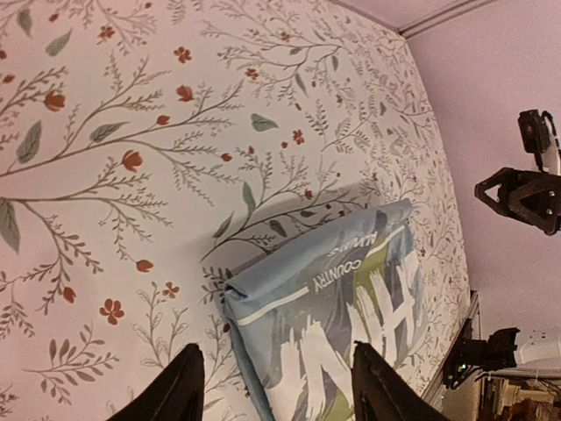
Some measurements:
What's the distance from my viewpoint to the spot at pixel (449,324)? ~530 mm
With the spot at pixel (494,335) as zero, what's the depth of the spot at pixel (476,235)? ~170 mm
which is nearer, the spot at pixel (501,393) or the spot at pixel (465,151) the spot at pixel (465,151)
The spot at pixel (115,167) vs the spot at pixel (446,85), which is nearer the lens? the spot at pixel (115,167)
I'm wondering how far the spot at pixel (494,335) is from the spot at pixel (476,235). ~271 mm
